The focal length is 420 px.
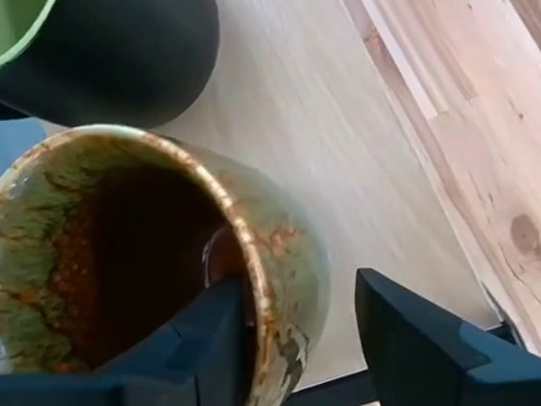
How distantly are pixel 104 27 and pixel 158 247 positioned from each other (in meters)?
0.079

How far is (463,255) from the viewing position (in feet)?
0.593

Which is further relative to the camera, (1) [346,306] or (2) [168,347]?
(1) [346,306]

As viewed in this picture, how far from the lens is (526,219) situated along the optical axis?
0.987 ft

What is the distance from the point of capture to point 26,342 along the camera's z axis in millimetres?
116

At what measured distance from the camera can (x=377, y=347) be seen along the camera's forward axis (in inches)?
3.56

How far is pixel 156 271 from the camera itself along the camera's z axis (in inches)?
6.20

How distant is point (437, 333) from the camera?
7.1cm

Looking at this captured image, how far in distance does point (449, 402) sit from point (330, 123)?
15.7 cm

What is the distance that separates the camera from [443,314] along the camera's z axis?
80 millimetres

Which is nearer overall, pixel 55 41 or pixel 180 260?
pixel 55 41

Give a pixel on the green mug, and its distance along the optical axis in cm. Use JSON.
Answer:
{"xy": [104, 48], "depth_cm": 14.5}

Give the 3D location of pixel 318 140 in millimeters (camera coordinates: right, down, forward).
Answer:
(23, -30, 206)

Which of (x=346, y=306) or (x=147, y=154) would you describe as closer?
(x=147, y=154)

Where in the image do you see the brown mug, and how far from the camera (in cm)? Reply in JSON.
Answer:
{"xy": [116, 252], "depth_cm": 14.4}

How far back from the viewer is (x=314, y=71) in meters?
0.208

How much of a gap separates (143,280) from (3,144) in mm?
1932

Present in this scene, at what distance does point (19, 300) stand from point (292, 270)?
79 mm

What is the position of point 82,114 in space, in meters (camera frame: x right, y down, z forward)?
(-0.079, -0.037, 0.175)
